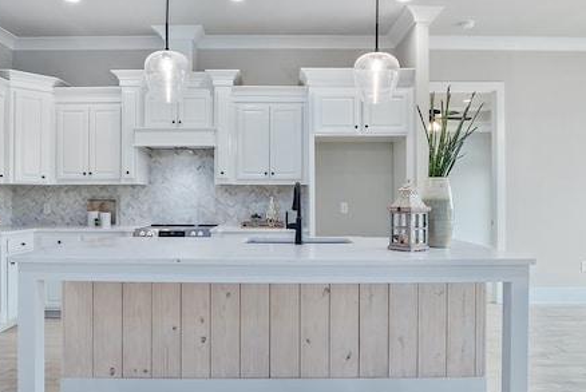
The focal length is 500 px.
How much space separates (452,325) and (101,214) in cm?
368

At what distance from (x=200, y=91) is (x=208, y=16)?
70 centimetres

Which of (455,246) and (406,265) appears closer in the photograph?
(406,265)

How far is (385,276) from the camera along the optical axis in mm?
2302

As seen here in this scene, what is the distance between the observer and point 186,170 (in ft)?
17.4

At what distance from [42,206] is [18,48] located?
5.67 ft

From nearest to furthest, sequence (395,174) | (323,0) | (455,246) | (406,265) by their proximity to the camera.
(406,265)
(455,246)
(323,0)
(395,174)

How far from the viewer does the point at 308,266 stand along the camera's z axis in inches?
89.6

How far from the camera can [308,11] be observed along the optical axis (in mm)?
4609

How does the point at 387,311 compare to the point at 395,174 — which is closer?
the point at 387,311

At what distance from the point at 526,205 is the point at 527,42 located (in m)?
1.75

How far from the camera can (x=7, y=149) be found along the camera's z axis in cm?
467

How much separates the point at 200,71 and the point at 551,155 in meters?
3.89

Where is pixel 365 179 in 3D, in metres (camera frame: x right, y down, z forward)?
(0.77, -0.17, 5.39)

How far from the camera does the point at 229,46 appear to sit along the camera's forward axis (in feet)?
17.5

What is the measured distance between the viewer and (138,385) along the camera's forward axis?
279 cm

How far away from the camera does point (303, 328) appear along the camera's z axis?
284 cm

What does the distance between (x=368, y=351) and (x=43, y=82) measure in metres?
4.07

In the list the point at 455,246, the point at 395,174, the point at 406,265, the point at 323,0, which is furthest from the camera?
the point at 395,174

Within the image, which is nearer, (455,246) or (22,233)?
(455,246)

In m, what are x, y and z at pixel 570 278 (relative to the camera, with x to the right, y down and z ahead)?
(3.01, 0.90, 5.55)

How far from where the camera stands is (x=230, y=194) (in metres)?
5.32

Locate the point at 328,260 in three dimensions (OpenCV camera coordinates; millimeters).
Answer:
(157, 287, 2250)
